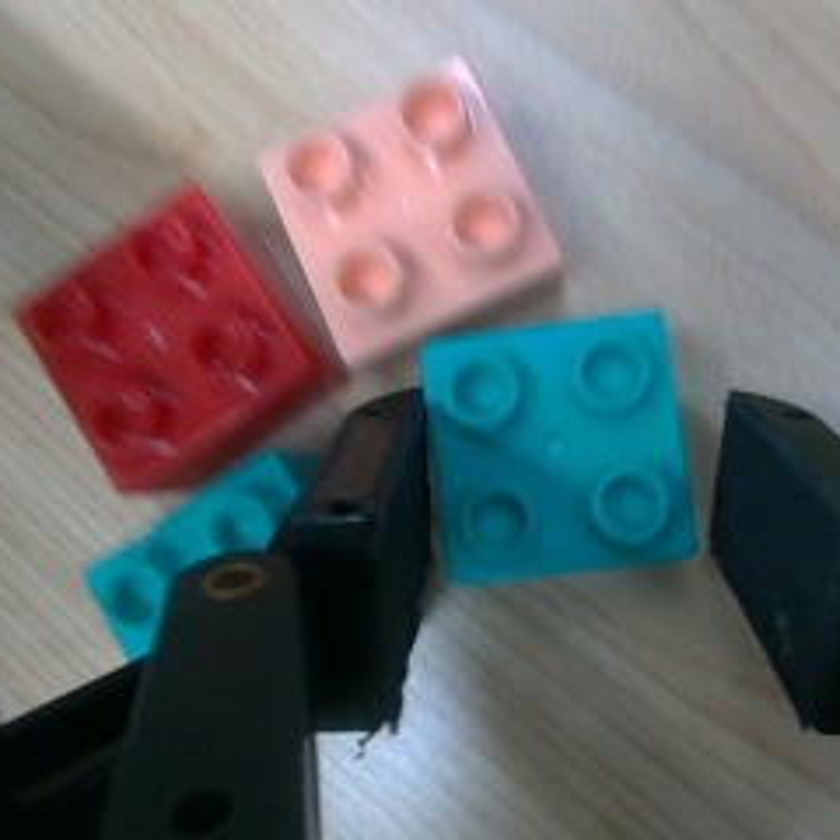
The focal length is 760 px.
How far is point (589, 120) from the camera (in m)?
0.12
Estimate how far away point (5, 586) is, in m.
0.12
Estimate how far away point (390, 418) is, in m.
0.09
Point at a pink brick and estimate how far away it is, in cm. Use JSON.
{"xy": [421, 236], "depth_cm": 10.1}
